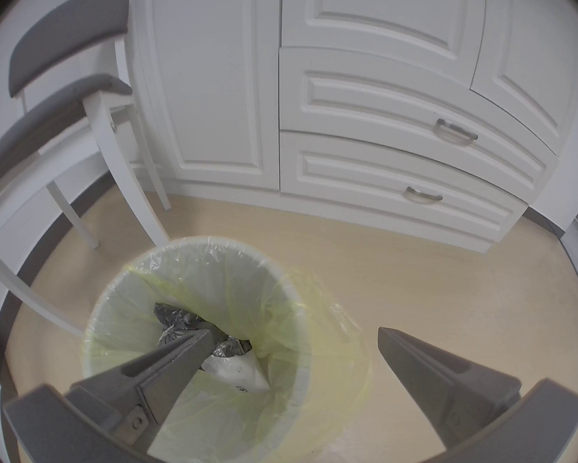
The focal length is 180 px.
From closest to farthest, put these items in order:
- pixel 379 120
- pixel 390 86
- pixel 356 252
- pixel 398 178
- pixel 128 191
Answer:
pixel 128 191
pixel 390 86
pixel 379 120
pixel 398 178
pixel 356 252

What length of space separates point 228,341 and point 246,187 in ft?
1.475

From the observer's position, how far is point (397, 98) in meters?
0.288

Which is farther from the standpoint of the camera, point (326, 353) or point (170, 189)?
point (170, 189)

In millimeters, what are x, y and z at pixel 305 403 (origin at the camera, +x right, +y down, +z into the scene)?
(11, 118, 94)

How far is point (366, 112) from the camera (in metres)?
0.330

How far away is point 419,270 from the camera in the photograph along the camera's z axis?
444 millimetres

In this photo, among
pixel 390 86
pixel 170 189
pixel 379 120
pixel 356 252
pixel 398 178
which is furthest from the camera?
pixel 170 189

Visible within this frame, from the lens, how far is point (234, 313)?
22.8cm

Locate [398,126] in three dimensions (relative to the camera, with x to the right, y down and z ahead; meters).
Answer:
(0.235, -0.230, 0.326)

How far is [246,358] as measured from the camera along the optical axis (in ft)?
0.776

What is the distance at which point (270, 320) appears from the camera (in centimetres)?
17.5

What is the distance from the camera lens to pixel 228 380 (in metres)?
0.211

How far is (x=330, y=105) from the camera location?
34.0 centimetres

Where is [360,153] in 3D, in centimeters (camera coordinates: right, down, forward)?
(17.0, -18.6, 39.9)

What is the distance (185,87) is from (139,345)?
0.556 metres

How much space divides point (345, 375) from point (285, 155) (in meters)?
0.463

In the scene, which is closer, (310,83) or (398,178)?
(310,83)

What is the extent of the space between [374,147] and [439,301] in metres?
0.428

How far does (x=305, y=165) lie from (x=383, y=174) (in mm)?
202

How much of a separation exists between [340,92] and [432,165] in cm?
27.6

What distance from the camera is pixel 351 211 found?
538 mm
